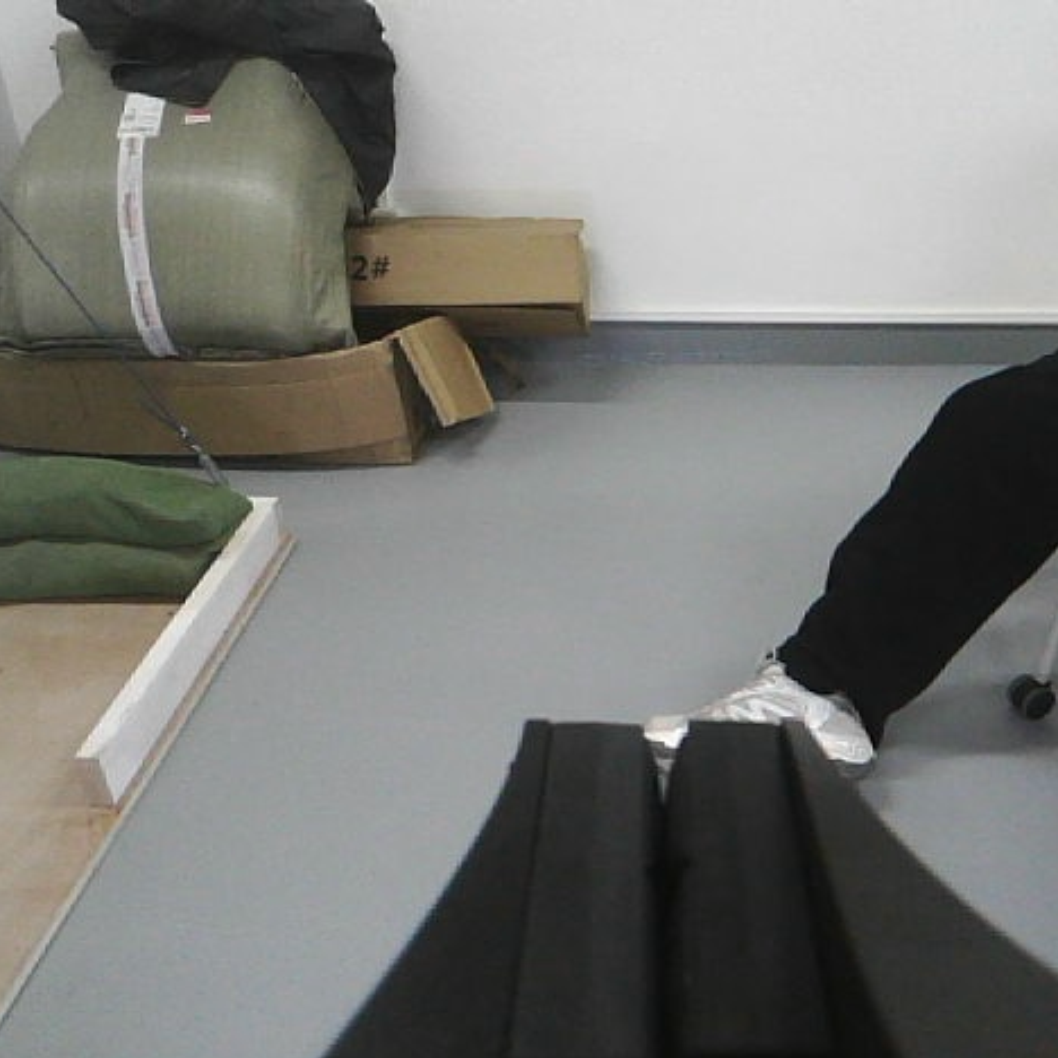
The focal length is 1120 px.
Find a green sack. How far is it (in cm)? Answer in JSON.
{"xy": [28, 496], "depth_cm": 170.3}
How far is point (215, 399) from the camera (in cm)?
208.1
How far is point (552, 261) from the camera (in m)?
2.27
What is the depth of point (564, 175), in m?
2.44
